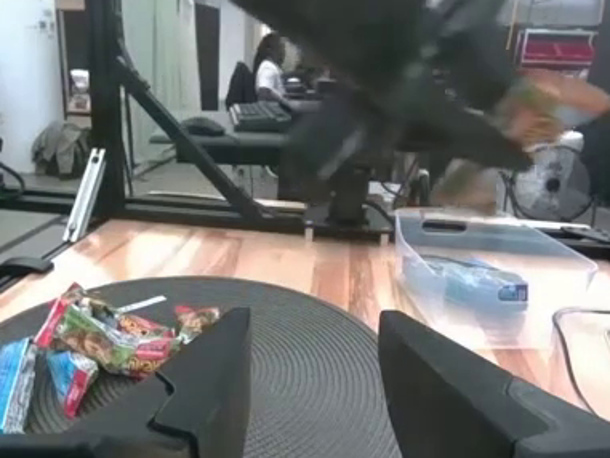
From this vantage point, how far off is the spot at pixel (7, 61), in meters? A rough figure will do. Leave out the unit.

3.85

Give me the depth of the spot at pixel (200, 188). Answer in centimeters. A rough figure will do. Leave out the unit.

86

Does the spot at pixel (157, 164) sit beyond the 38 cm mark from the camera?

Yes

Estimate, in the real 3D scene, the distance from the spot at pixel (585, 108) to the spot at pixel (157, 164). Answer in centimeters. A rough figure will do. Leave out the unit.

72

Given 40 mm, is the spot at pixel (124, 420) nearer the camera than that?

No

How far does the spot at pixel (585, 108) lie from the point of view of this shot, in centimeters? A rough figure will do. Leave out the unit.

27

